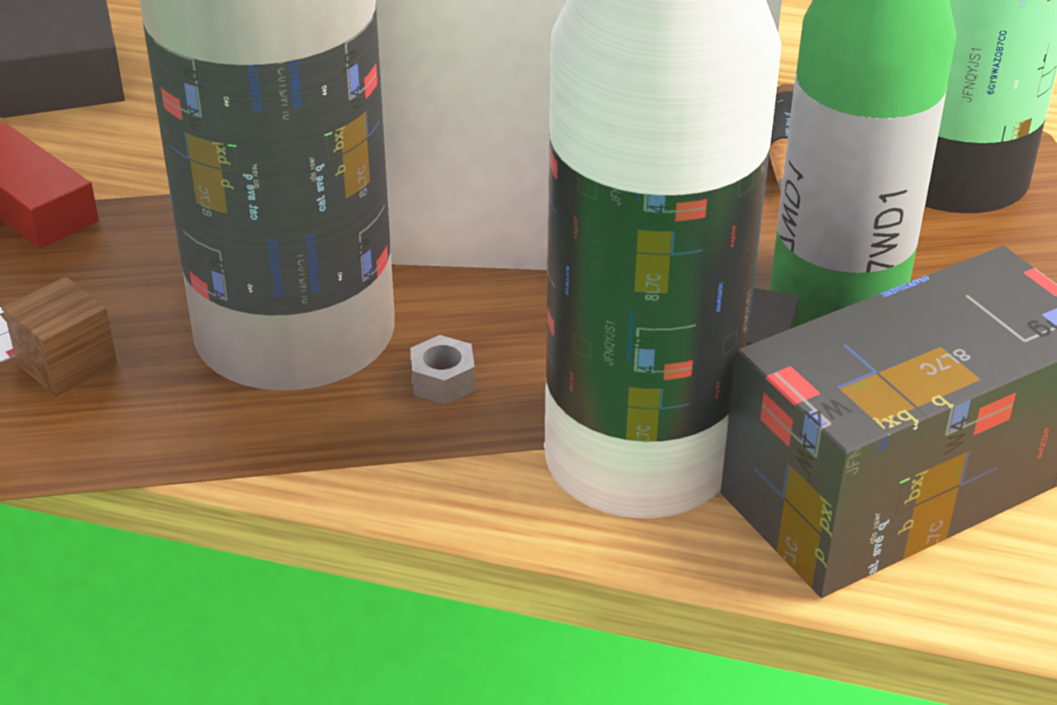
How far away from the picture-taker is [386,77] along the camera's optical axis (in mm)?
705

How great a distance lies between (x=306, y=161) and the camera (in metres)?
0.632

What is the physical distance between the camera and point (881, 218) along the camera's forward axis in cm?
68.1

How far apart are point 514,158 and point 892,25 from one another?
0.177 meters

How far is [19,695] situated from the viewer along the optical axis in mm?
1349

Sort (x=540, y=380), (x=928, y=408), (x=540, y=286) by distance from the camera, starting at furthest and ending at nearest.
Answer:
(x=540, y=286) > (x=540, y=380) > (x=928, y=408)

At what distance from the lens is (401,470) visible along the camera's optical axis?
26.15 inches

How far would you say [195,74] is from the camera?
609 mm

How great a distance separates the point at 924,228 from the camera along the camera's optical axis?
0.792 m

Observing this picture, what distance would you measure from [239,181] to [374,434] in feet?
0.387

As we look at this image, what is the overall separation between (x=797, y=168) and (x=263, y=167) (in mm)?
218

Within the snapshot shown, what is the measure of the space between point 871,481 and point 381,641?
86.8 cm

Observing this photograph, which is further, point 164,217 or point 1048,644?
point 164,217

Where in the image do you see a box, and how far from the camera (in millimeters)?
(897, 419), 577 millimeters

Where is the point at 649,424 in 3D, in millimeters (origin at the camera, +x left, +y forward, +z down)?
(-44, 612, 26)

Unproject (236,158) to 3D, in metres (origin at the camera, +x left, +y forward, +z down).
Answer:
(0.109, 0.627, -0.073)

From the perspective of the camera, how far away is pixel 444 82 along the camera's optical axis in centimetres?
70.5

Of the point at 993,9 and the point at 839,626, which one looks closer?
the point at 839,626
